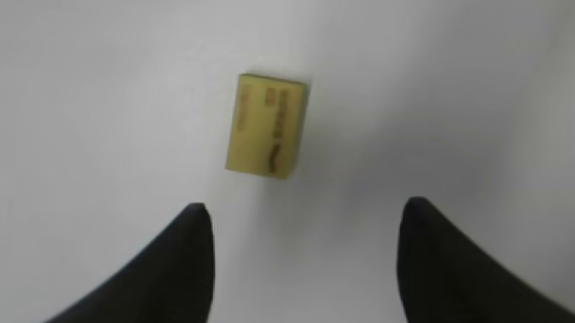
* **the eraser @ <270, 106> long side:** 0.03 metres
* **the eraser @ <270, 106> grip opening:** 0.02 metres
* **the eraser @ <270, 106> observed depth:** 0.15 metres
